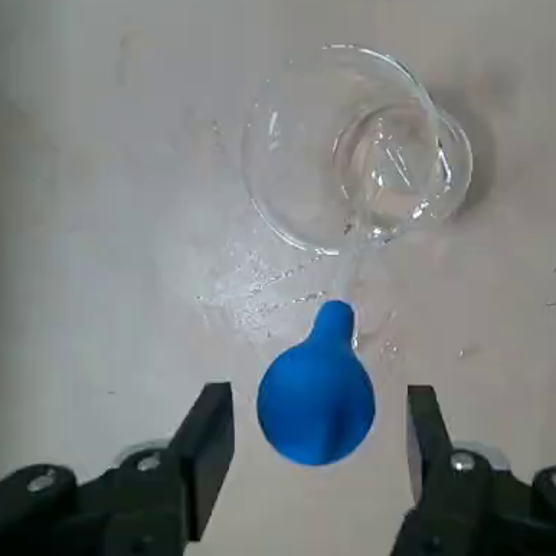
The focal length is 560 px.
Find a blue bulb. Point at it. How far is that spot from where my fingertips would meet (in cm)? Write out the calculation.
Where the fingertips would meet: pixel (321, 408), depth ≈ 15.6 cm
Blue bulb: pixel (316, 401), depth ≈ 14.7 cm
Ahead = object depth - fingertip depth = 14.7 - 15.6 = -0.9 cm
Right of the fingertips ≈ -0.1 cm
Down from the fingertips ≈ -0.5 cm
Total distance = sqrt(ahead^2 + right^2 + down^2) = sqrt((-0.9)^2 + (-0.1)^2 + (-0.5)^2) = 1.0 cm
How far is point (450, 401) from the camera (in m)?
0.344
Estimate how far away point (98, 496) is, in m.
0.101
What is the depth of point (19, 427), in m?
0.464
